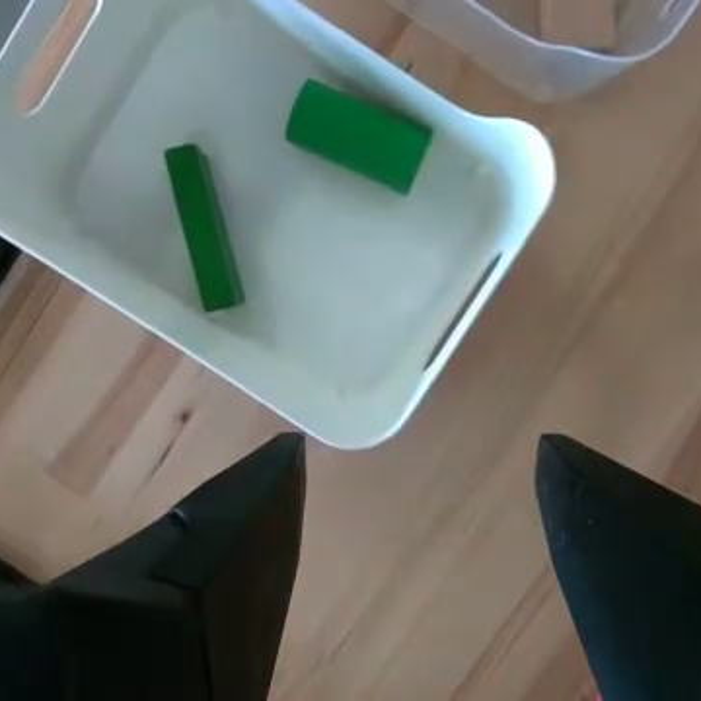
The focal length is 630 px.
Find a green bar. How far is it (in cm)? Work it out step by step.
Location: (195, 191)
Edges: (182, 147), (225, 309)
Apparent span = sqrt((225 - 182)**2 + (309 - 147)**2) = 168 px
Physical span ~ 7.4 cm
Distance from the camera = focal length * physical span / apparent span = 630 * 7.4 / 168 = 27.8 cm
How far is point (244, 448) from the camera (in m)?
0.315
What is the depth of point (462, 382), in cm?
31.4
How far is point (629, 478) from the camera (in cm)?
8.8
